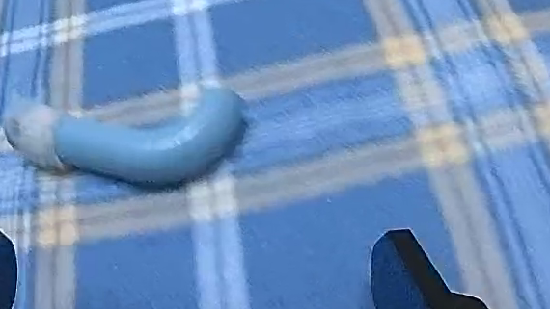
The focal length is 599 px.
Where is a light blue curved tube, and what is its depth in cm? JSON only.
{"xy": [131, 141], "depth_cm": 16.8}
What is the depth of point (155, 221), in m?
0.167
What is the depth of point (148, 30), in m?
0.218
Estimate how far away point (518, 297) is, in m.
0.129
